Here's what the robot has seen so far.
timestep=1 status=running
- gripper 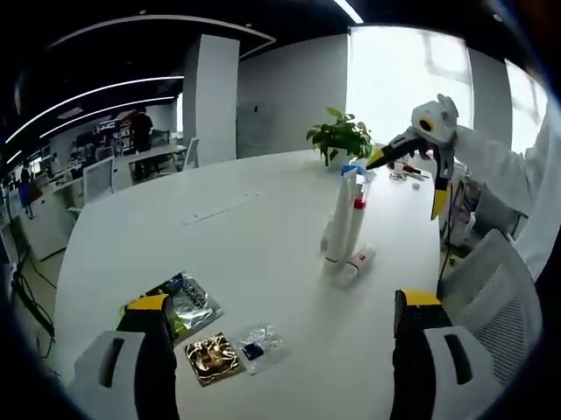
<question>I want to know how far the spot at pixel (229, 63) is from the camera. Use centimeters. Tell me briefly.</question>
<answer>About 228.1 cm from the camera.</answer>
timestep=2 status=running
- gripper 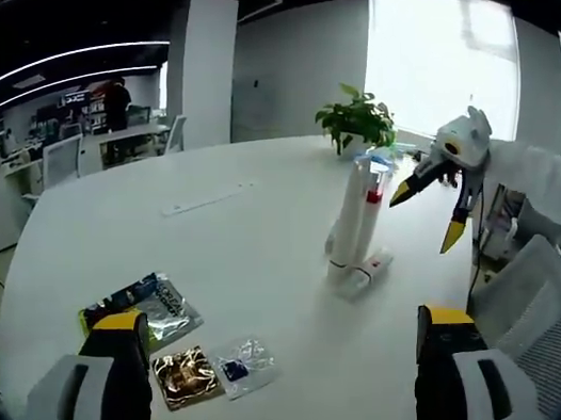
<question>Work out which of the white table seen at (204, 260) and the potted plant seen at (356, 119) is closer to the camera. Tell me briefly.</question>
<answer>The nearer one is the white table.</answer>
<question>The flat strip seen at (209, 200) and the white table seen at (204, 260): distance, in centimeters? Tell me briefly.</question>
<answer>Just about 22.7 cm.</answer>
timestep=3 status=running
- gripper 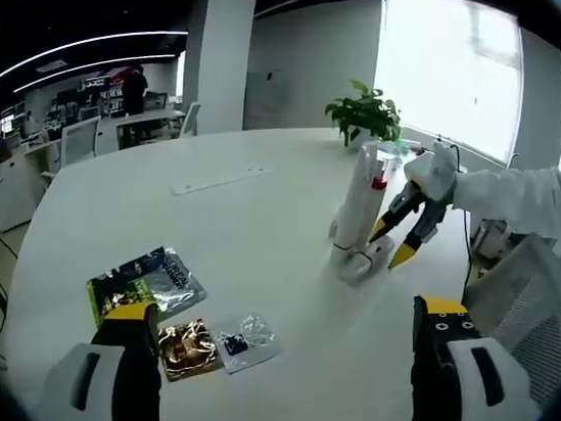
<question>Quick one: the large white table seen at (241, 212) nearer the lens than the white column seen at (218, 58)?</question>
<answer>Yes</answer>
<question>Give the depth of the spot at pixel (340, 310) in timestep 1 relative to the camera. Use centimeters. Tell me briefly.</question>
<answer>Close to 24.7 cm.</answer>
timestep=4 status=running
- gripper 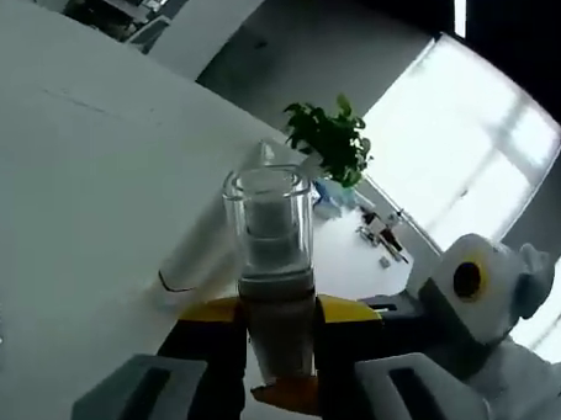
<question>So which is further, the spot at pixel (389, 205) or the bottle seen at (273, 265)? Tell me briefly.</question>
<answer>It's the spot at pixel (389, 205).</answer>
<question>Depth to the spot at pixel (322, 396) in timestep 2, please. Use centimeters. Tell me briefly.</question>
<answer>The camera is 16.6 cm from the spot at pixel (322, 396) in timestep 2.</answer>
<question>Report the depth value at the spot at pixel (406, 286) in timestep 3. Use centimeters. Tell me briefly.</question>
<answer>The depth is 28.2 cm.</answer>
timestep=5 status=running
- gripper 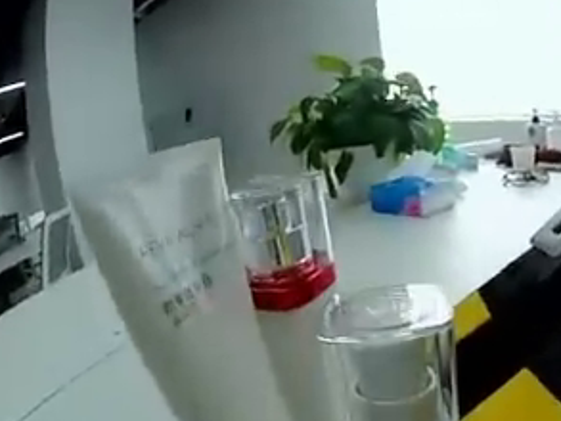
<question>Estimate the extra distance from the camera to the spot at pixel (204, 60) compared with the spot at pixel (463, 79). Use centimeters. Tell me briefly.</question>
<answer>Close to 115.2 cm.</answer>
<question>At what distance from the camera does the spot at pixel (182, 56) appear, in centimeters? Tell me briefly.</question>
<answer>I'd estimate 343.1 cm.</answer>
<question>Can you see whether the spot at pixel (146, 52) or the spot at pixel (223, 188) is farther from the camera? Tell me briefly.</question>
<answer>The spot at pixel (146, 52).</answer>
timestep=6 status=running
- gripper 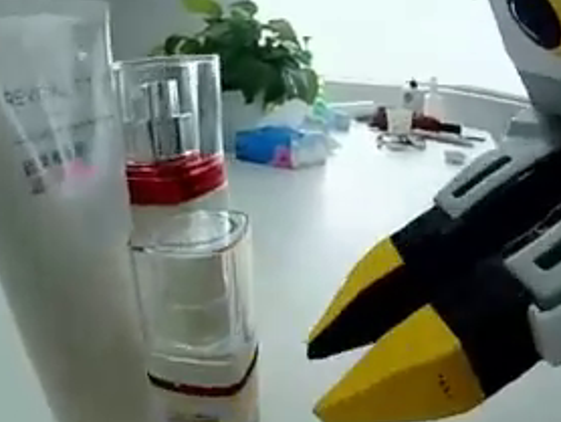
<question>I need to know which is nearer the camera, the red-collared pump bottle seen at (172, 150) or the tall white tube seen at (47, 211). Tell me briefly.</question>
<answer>The tall white tube is closest.</answer>
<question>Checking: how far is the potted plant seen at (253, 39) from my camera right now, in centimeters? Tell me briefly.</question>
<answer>85.3 cm or so.</answer>
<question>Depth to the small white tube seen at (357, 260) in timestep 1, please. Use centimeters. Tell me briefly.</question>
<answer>Around 31.1 cm.</answer>
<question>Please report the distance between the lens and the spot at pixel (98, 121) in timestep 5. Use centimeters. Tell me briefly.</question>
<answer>Roughly 271.1 cm.</answer>
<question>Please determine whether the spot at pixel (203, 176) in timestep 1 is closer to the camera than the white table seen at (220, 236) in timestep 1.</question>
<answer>No</answer>
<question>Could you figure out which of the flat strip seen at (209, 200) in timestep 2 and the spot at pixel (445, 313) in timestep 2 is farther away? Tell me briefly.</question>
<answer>I think the flat strip seen at (209, 200) in timestep 2.</answer>
